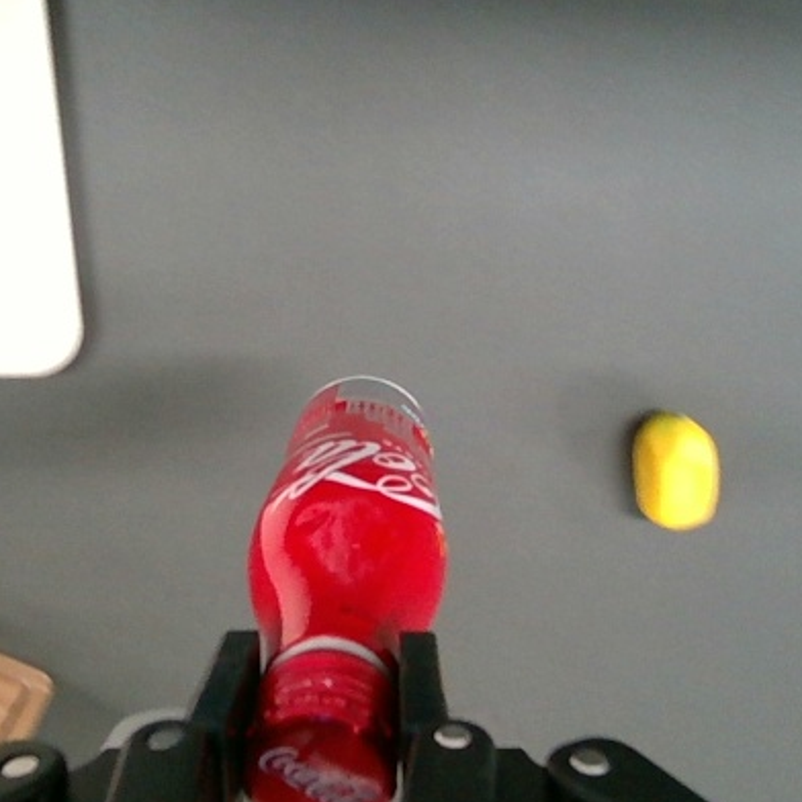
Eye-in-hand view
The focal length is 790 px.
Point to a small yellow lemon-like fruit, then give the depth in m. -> x=674, y=469, 0.515 m
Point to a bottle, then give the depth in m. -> x=348, y=528, 0.182 m
